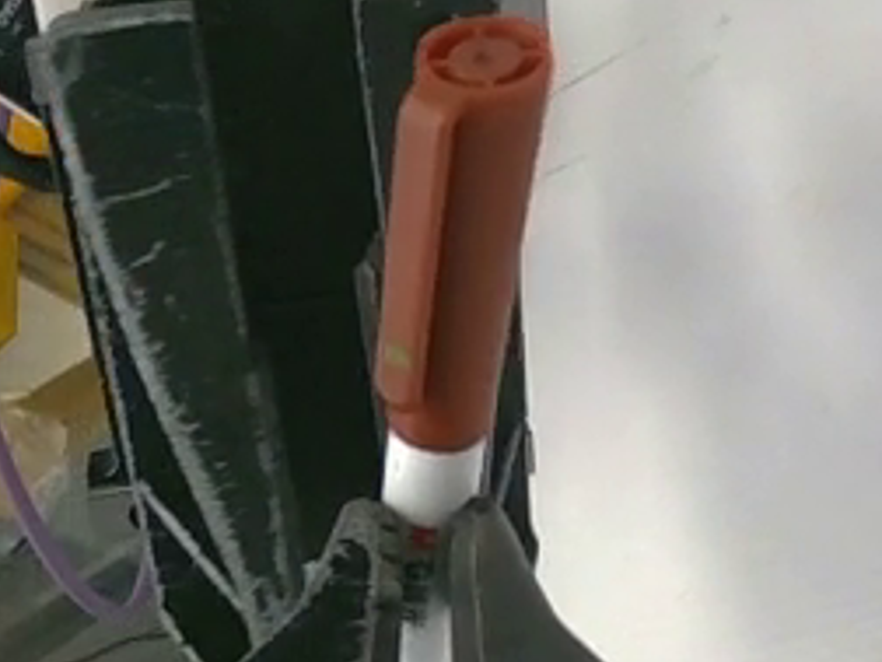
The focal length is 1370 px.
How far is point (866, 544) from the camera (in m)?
0.375
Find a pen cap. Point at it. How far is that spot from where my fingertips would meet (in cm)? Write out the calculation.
Where the fingertips would meet: at (433, 532), depth ≈ 14.9 cm
Pen cap: at (467, 134), depth ≈ 10.2 cm
Forward = object depth - fingertip depth = 10.2 - 14.9 = -4.7 cm
Right of the fingertips ≈ 0.3 cm
Down from the fingertips ≈ -3.5 cm
Straight-line distance = √(forward² + right² + down²) = √((-4.7)² + 0.3² + (-3.5)²) = 5.9 cm
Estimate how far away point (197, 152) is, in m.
0.190
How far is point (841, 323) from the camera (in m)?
0.411
